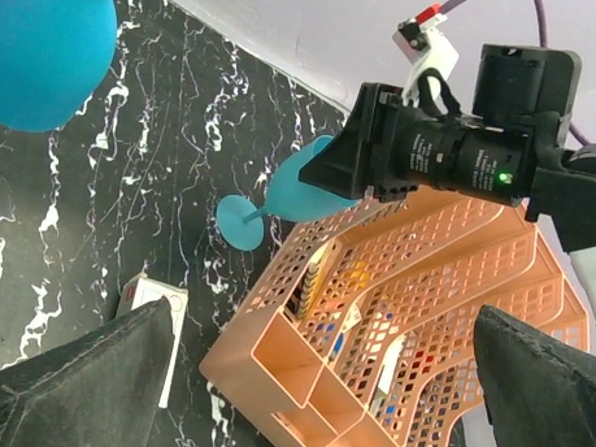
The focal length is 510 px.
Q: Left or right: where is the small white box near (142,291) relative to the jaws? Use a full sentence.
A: The lateral correction needed for the small white box near (142,291) is to the left.
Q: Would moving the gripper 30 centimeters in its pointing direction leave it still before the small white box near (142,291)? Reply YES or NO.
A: NO
